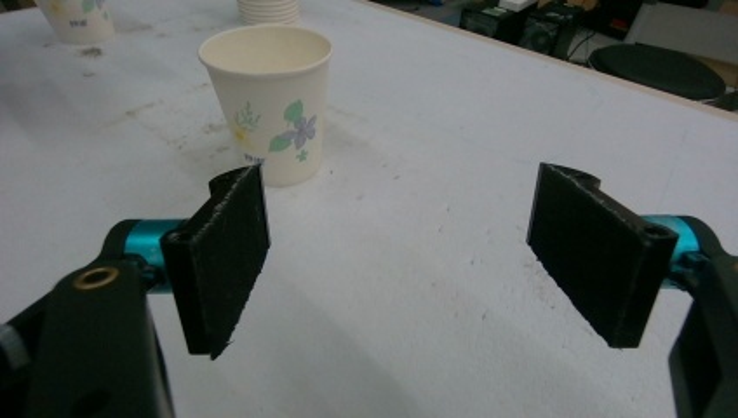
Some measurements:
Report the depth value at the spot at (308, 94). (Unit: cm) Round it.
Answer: roughly 21 centimetres
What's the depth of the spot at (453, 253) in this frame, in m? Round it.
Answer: roughly 0.21 metres
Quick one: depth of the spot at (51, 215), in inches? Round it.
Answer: roughly 9 inches
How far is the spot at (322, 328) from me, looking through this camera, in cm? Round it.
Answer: roughly 18 centimetres
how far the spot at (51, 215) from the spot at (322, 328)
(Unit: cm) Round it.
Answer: roughly 18 centimetres
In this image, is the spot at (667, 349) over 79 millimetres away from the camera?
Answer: yep
